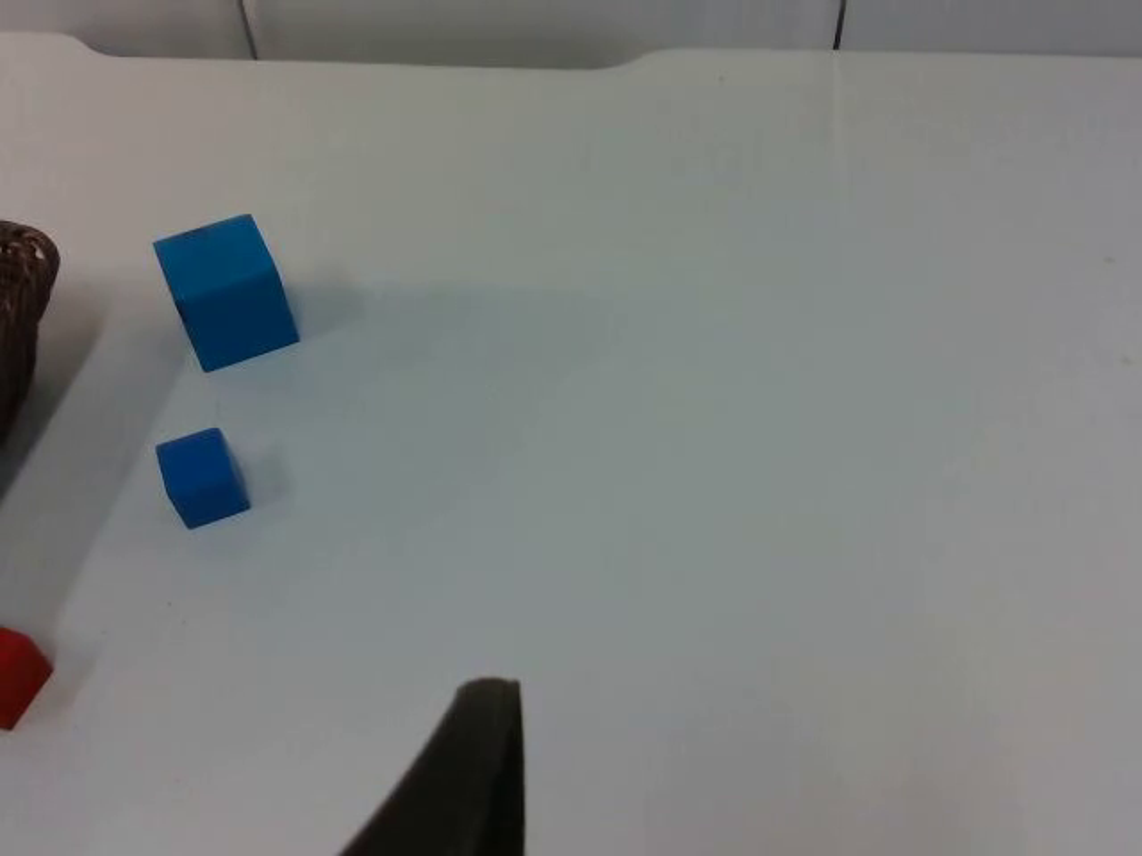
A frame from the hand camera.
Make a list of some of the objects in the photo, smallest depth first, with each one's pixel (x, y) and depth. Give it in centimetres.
1. small blue cube: [204, 484], 46.8 cm
2. small blue cube: [223, 280], 51.3 cm

